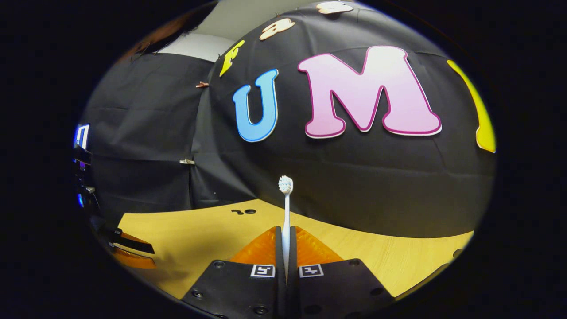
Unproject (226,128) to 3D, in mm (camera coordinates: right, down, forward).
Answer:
(-320, -228, 727)

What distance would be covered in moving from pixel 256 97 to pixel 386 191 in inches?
22.87

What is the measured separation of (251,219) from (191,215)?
0.283 meters

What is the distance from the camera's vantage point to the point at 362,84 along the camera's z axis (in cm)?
25.3

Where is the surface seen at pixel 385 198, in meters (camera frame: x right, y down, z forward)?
(0.255, 0.098, 0.280)

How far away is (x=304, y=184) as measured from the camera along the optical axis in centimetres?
47.5

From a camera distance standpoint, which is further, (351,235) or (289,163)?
(289,163)

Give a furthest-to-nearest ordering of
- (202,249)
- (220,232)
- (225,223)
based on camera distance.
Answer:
(225,223), (220,232), (202,249)

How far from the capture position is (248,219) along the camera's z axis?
520 millimetres

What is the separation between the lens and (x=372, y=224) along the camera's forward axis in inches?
12.60

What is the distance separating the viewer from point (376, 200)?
0.300 meters

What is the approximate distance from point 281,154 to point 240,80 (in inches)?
19.54

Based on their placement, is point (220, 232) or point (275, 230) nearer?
point (275, 230)

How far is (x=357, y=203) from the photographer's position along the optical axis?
34.4 centimetres

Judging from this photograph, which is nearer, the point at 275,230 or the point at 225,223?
the point at 275,230

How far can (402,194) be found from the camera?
24.1 centimetres

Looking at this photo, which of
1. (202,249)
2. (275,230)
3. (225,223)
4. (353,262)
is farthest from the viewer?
(225,223)

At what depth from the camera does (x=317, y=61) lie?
1.028ft

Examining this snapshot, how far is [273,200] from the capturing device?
674 mm

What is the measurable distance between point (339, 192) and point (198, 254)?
0.446m

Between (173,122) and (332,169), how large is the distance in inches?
40.84

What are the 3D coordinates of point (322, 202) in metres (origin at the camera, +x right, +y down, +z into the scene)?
(0.131, 0.145, 0.445)

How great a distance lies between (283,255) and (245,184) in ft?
2.392
